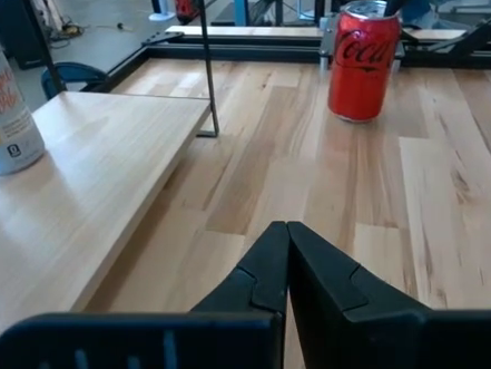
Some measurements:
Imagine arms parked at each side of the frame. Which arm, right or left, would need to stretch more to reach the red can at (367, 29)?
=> left
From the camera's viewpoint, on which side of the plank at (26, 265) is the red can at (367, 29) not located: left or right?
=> left
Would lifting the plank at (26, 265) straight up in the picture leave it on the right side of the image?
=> no
